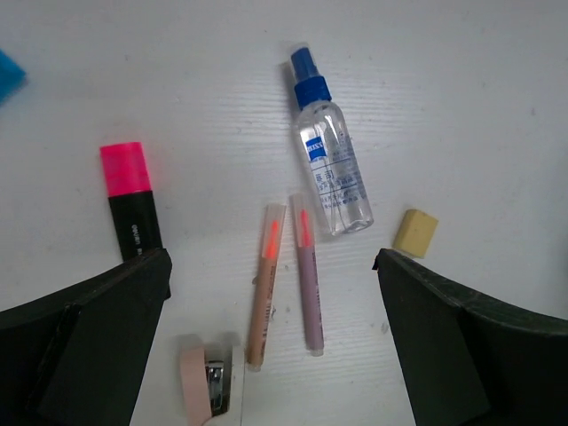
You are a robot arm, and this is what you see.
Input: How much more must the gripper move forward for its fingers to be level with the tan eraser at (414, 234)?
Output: about 7.2 centimeters
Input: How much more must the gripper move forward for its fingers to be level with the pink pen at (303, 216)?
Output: about 7.7 centimeters
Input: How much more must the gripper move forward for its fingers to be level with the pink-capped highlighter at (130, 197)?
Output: about 6.6 centimeters
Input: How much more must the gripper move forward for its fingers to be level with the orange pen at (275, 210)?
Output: about 7.9 centimeters
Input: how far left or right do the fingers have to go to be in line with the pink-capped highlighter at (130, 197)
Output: 9.2 centimeters to the left
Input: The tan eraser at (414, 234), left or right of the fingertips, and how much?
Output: 10.2 centimeters to the right
